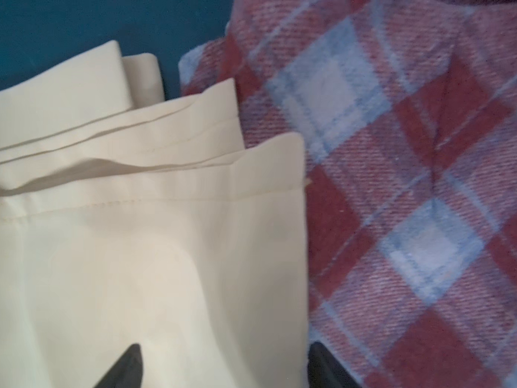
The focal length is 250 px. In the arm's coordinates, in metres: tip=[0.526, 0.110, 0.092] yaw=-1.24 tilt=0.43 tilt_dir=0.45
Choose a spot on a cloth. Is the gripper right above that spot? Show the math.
Cloth: pixel (420, 91)
Going straight down, the gripper lands at: (223, 320)
Offset right in the image ≈ 0.088 m
Offset up in the image ≈ 0.100 m
Image right, in the arm's axes = (cos(yaw), sin(yaw)) = (cos(-1.24), sin(-1.24)) = (0.325, -0.946)
Image up, in the arm's axes = (-sin(yaw), cos(yaw)) = (0.946, 0.325)
Move = offset right × image right + offset up × image up = 0.088 × (0.325, -0.946) + 0.100 × (0.946, 0.325) = (0.123, -0.051) m
Target = tip + move = (0.526, 0.110) + (0.123, -0.051) = (0.649, 0.059) m
Distance to move = √(0.123² + (-0.051)²) = 0.133 m
Lined up (within 0.02 m)? 0.133 ≥ 0.02, so no
